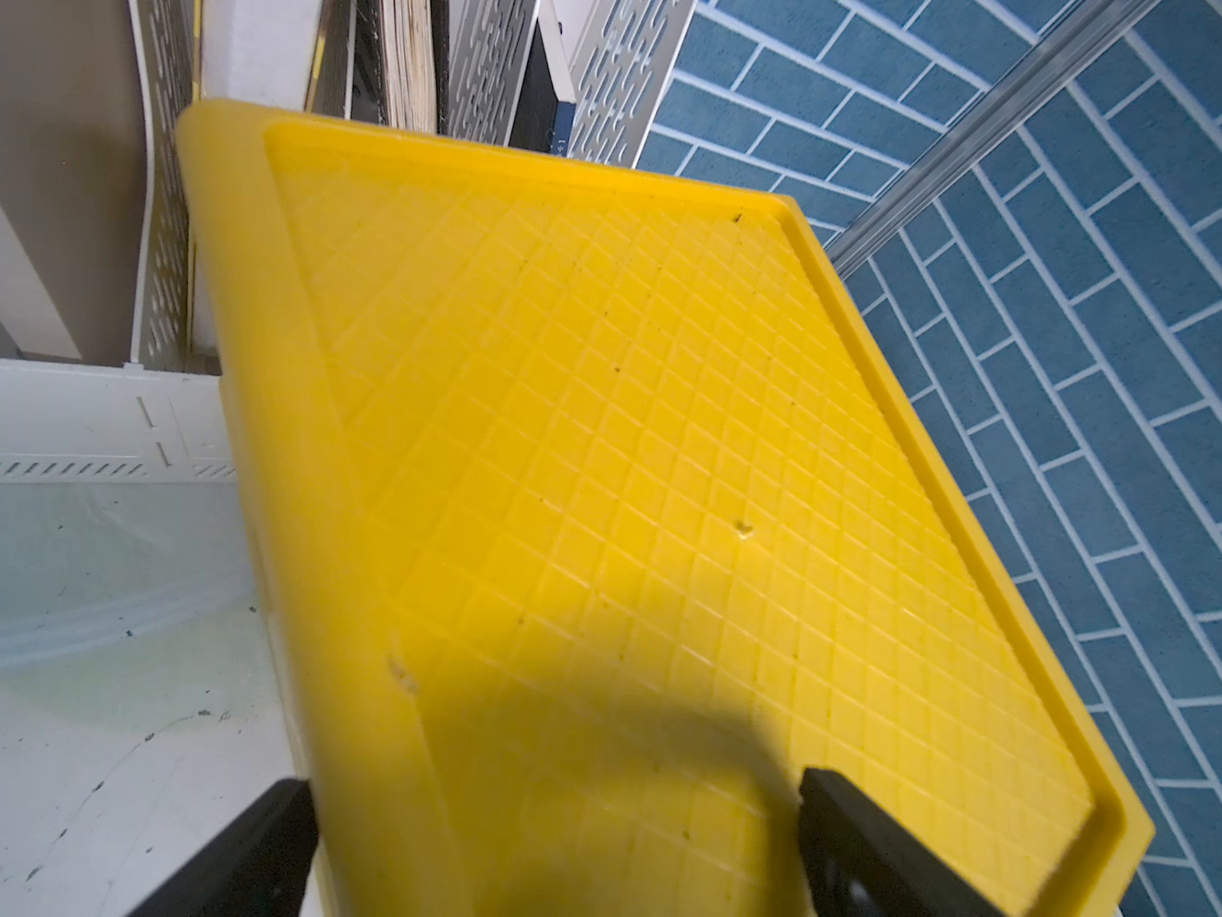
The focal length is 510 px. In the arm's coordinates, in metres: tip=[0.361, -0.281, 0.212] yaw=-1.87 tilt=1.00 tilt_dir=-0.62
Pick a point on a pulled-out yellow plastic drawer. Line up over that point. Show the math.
Pulled-out yellow plastic drawer: pixel (628, 568)
Going straight down, the gripper lands at: (553, 782)
Error right in the image: about 0.007 m
Error up in the image: about 0.034 m
Image right, in the arm's axes = (cos(yaw), sin(yaw)) = (cos(-1.87), sin(-1.87)) = (-0.295, -0.956)
Image up, in the arm's axes = (-sin(yaw), cos(yaw)) = (0.956, -0.295)
Move = error right * image right + error up * image up = 0.007 * (-0.295, -0.956) + 0.034 * (0.956, -0.295) = (0.030, -0.017) m
New position = tip + move = (0.361, -0.281) + (0.030, -0.017) = (0.391, -0.298) m
Distance to move = sqrt(0.030^2 + (-0.017)^2) = 0.034 m
Lined up before moving (within 0.02 m)? 0.034 >= 0.02, so no
